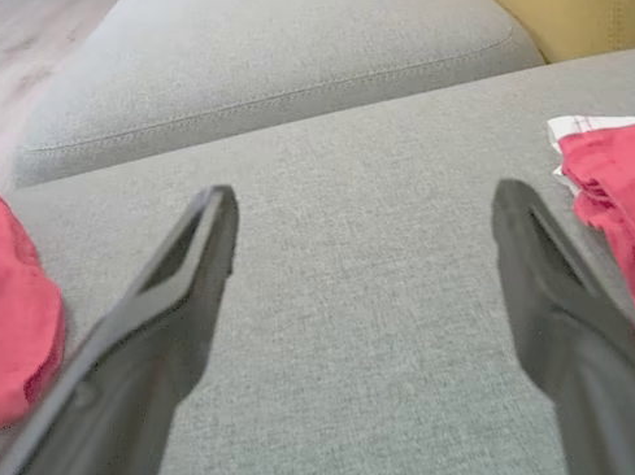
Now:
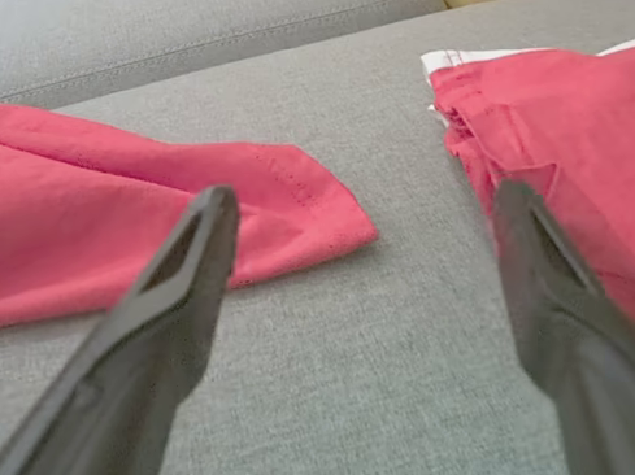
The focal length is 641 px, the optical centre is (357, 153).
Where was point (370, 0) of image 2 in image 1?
[467, 49]
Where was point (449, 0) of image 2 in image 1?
[546, 51]
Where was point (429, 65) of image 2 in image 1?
[556, 130]
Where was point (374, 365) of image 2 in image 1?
[521, 439]
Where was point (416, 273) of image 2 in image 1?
hidden
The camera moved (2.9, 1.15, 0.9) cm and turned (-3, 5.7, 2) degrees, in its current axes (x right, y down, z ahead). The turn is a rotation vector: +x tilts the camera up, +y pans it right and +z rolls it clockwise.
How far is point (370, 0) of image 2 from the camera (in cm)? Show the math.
Same point in image 1: (467, 49)
Lens distortion: small
Corrected for the turn = (467, 49) rotated by (3, -5.7, -2) degrees = (399, 13)
Disparity in x = 399 - 370 = 29 px
Pixels from centre = 399 - 357 = 42 px
Depth = (focal length * move right - pixels from centre * move ahead) / disparity = (641 * 2.9 - 42 * 0.9) / 29 = (1858.9 - 37.8) / 29 = 1821.1 / 29 = 62.8 cm
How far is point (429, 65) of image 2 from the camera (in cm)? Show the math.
Same point in image 1: (556, 130)
Lens distortion: small
Corrected for the turn = (556, 130) rotated by (3, -5.7, -2) degrees = (487, 92)
Disparity in x = 487 - 429 = 58 px
Pixels from centre = 487 - 357 = 130 px
Depth = (focal length * move right - pixels from centre * move ahead) / disparity = (641 * 2.9 - 130 * 0.9) / 58 = (1858.9 - 117) / 58 = 1741.9 / 58 = 30.0 cm
